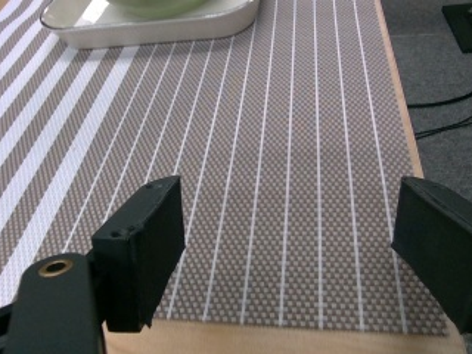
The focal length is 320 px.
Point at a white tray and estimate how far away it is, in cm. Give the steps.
Location: (99, 25)
Edges: (43, 24), (250, 24)
Span in the image = 250 - 43 = 207 px
True span ~ 13.6 cm
Distance from the camera = focal length * true span / span in the image = 320 * 13.6 / 207 = 21.0 cm
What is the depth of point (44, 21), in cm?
20.9
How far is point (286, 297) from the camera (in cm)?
11.1
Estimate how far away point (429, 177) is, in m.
0.890
